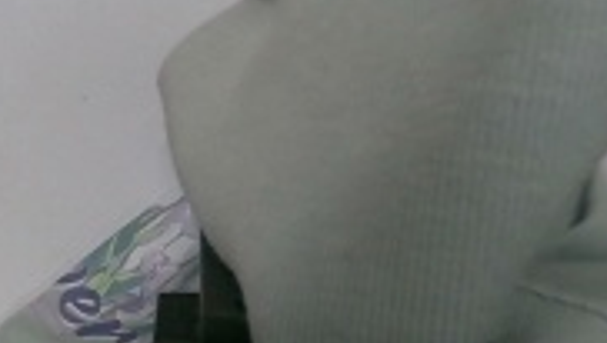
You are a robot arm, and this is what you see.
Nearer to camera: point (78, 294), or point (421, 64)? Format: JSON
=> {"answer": "point (421, 64)"}
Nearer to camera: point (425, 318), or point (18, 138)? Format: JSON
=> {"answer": "point (425, 318)"}
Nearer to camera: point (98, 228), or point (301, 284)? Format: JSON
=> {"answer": "point (301, 284)"}
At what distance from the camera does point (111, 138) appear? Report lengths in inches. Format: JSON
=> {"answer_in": 12.7}
